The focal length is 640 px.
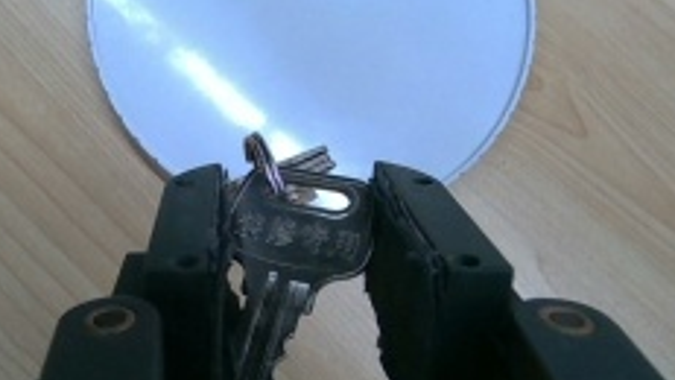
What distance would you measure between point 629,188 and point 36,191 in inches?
8.98

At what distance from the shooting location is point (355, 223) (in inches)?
3.98

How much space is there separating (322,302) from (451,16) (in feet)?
0.39

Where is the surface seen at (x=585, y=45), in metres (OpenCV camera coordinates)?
(0.098, -0.058, 0.271)

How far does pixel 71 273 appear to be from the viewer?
22.1cm

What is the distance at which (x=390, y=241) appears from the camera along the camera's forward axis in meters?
0.10

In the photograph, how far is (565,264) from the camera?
0.844 feet

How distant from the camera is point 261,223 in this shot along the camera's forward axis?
9.8 cm

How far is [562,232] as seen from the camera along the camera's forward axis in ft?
0.85

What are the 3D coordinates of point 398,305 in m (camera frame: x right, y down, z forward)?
(0.008, 0.016, 0.091)

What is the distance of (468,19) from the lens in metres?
0.25

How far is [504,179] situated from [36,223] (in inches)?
7.01

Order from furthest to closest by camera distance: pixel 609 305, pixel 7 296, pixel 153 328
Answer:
pixel 609 305 → pixel 7 296 → pixel 153 328

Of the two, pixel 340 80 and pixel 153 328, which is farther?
pixel 340 80

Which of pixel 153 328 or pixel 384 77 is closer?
pixel 153 328

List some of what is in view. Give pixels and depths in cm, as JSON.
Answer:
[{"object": "keys", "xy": [290, 270], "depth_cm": 9.8}]

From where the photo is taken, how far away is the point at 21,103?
22.5cm

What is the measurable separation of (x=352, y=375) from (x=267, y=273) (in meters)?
0.15
